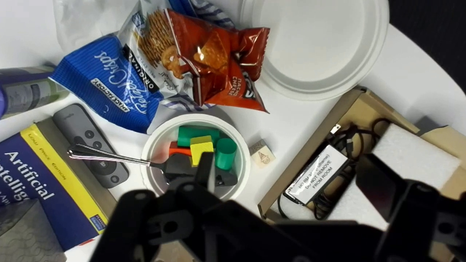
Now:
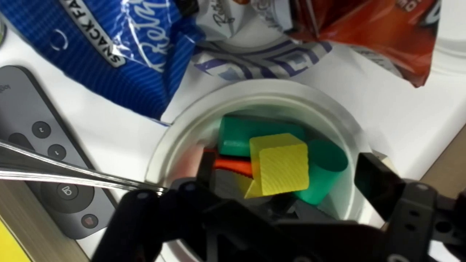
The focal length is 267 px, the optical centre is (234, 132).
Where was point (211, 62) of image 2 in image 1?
[170, 103]
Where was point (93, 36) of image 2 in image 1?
[116, 103]
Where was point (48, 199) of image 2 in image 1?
[94, 168]
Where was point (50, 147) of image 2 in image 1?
[93, 142]
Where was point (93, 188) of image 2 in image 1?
[115, 162]
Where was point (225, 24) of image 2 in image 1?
[173, 90]
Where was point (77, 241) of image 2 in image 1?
[108, 189]
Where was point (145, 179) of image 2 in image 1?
[141, 158]
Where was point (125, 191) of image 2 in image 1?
[132, 164]
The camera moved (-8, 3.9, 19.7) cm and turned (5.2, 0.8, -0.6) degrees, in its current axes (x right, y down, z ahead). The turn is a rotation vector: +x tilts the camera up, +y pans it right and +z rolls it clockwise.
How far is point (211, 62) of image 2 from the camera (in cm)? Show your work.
Same point in image 1: (170, 103)
Lens distortion: small
Corrected for the turn = (170, 103) rotated by (-5.2, -0.8, 0.6) degrees = (167, 127)
Parallax in y = 127 − 62 = 65 px
Pixels from centre = 127 − 132 = -5 px
Depth = (focal length × move down − pixels from centre × move ahead) / parallax = (267 × 3.9 − (-5) × 19.7) / 65 = (1041.3 − (-98.5)) / 65 = 1139.8 / 65 = 17.5 cm
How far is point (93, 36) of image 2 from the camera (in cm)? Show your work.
Same point in image 1: (116, 103)
Lens distortion: small
Corrected for the turn = (116, 103) rotated by (-5.2, -0.8, 0.6) degrees = (112, 126)
Parallax in y = 126 − 36 = 90 px
Pixels from centre = 126 − 132 = -6 px
Depth = (focal length × move down − pixels from centre × move ahead) / parallax = (267 × 3.9 − (-6) × 19.7) / 90 = (1041.3 − (-118.2)) / 90 = 1159.5 / 90 = 12.9 cm
